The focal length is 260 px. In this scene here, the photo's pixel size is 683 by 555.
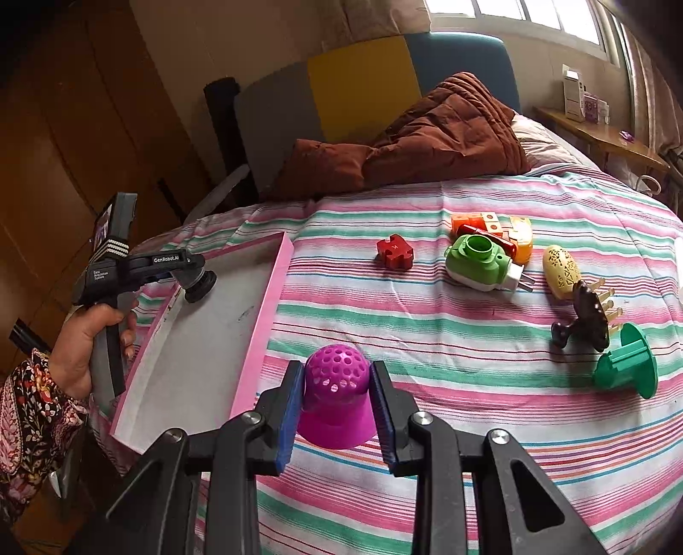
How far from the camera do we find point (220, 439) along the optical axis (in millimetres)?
65

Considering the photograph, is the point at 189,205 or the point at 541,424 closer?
the point at 541,424

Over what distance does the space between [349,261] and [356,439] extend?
216 mm

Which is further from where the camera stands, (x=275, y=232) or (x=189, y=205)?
(x=189, y=205)

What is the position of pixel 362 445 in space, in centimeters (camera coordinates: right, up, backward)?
(1.9, -10.3, -16.1)

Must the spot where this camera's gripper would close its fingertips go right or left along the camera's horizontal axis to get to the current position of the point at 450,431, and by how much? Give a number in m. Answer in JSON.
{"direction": "right", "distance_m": 0.035}

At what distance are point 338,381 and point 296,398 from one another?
0.02m

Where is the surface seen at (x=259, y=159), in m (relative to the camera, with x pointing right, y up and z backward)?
(-0.324, 0.593, -0.972)

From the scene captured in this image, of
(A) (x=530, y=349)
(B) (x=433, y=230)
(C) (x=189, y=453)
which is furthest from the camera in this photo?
(B) (x=433, y=230)

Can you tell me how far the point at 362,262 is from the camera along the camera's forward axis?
299 millimetres

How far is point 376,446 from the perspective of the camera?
15.9cm

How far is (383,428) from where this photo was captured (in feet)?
0.27

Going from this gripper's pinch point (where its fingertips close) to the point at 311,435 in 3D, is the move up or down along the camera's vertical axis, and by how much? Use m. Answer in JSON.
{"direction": "down", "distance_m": 0.035}

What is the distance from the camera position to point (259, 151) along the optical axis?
949 millimetres

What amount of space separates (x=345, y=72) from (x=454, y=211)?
772mm

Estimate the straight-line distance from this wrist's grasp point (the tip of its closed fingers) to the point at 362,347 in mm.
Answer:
95

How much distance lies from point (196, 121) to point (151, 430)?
5.198 ft

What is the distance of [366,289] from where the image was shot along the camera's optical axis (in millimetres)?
268

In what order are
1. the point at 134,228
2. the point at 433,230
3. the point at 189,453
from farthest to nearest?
1. the point at 134,228
2. the point at 433,230
3. the point at 189,453

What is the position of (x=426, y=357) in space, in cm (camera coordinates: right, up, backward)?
(7.4, -4.8, -19.8)

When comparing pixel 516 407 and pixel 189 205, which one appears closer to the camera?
pixel 516 407

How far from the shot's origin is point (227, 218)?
0.54 metres

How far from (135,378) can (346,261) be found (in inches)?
12.14

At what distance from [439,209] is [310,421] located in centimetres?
32.0

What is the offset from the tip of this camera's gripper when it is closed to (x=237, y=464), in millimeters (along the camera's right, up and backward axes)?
(-27, -8, 74)

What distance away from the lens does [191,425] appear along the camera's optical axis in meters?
0.21

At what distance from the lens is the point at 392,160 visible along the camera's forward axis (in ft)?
1.23
